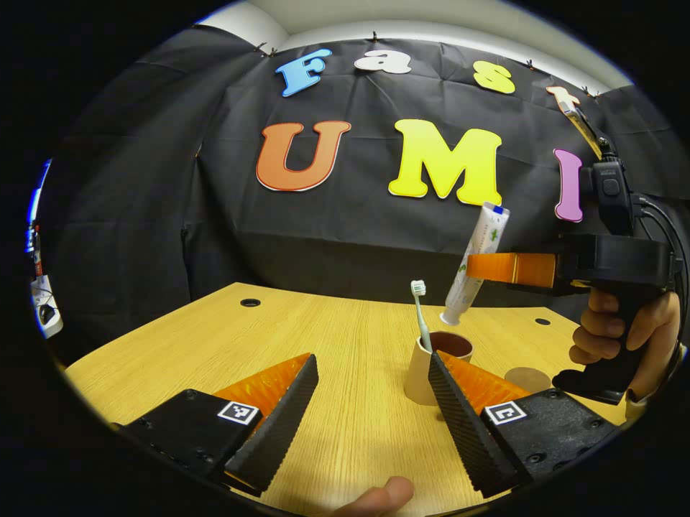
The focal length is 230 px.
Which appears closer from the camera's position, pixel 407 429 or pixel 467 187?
pixel 407 429

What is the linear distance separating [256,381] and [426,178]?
667mm

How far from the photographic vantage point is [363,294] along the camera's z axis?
2.146 feet

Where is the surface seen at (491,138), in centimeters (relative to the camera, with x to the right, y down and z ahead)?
(46.0, -45.6, 54.1)

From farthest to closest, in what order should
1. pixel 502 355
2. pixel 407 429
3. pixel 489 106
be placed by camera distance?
1. pixel 489 106
2. pixel 502 355
3. pixel 407 429

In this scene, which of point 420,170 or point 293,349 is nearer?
point 293,349

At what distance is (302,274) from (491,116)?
894 millimetres

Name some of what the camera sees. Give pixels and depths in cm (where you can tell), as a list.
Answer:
- coaster (527, 377): 23.5 cm
- cup (420, 376): 22.9 cm
- counter (351, 416): 20.7 cm
- toothbrush (421, 316)

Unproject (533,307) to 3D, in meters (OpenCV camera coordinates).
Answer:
(0.655, 0.198, 0.589)

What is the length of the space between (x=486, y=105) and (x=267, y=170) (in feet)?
2.686

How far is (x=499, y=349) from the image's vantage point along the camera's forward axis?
0.343m

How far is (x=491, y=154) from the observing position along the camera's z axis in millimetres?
546

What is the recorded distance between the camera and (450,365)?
0.113 meters

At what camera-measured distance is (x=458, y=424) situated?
0.068 metres

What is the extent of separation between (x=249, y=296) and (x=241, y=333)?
20.7 centimetres

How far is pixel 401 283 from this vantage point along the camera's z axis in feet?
2.082

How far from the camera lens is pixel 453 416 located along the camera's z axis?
0.077m

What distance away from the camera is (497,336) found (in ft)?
1.312
